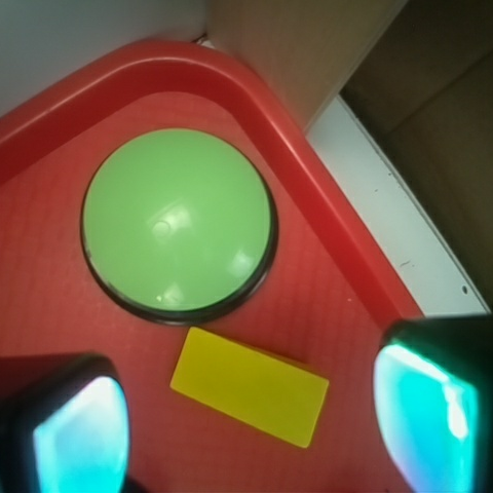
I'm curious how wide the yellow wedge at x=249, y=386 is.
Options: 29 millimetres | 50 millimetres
29 millimetres
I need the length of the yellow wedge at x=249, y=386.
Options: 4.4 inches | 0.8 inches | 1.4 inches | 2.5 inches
2.5 inches
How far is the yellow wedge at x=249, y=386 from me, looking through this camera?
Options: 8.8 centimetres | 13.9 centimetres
13.9 centimetres
